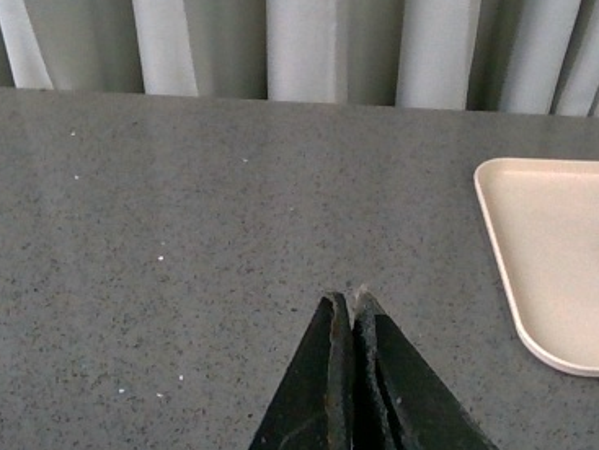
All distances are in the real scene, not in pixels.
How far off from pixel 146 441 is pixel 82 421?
0.04 meters

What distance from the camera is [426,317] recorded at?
1.362 ft

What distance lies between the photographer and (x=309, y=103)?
653 mm

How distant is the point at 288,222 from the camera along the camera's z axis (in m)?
0.49

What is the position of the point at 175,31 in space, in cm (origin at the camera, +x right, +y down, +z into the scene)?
(-11.7, -18.2, 60.0)

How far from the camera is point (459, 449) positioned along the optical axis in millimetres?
69

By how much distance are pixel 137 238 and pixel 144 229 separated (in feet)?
0.04

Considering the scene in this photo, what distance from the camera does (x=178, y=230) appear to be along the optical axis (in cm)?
48.0

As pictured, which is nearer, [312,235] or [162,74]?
[312,235]

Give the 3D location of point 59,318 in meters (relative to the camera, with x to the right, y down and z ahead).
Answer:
(-0.150, 0.058, 0.408)

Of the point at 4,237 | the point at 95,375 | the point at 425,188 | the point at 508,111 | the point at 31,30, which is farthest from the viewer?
the point at 508,111

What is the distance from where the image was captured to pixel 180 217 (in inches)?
19.43

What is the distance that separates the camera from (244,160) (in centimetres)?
56.1

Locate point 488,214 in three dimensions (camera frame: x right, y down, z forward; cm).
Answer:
(14.6, -0.9, 50.5)

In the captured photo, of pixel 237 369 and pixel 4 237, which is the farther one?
pixel 4 237

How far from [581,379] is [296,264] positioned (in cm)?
18.9

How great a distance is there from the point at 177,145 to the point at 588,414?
15.18 inches

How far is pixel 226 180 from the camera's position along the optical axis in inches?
21.11

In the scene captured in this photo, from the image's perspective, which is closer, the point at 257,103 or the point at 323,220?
the point at 323,220

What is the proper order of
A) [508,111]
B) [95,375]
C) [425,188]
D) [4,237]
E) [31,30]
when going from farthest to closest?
[508,111], [31,30], [425,188], [4,237], [95,375]

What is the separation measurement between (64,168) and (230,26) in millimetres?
216

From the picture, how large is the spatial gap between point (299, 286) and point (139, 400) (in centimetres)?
12.8

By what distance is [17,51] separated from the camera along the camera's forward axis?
0.63 m
